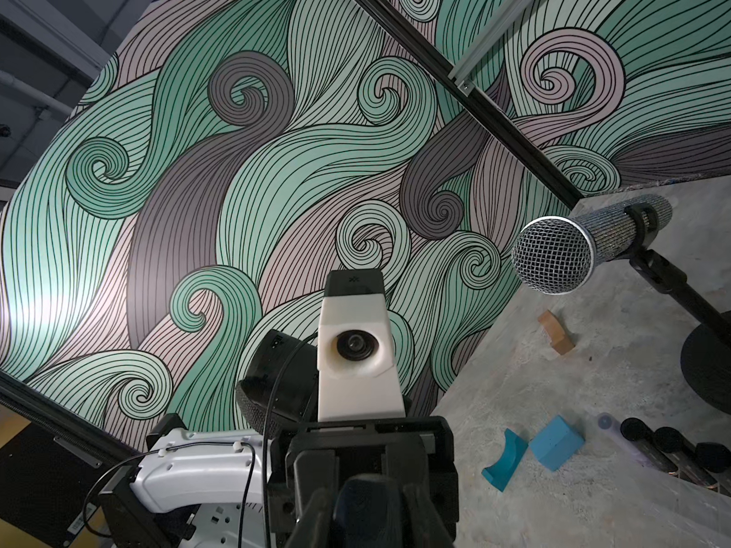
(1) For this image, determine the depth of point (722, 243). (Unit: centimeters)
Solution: I'd estimate 36.3 centimeters.
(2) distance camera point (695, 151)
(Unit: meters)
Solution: About 0.458 meters.
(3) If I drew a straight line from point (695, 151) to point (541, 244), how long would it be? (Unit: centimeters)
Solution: About 45.1 centimeters.
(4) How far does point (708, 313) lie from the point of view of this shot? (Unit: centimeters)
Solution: Around 28.9 centimeters.
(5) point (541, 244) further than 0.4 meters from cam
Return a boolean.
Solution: False
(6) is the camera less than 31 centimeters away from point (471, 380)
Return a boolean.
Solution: False
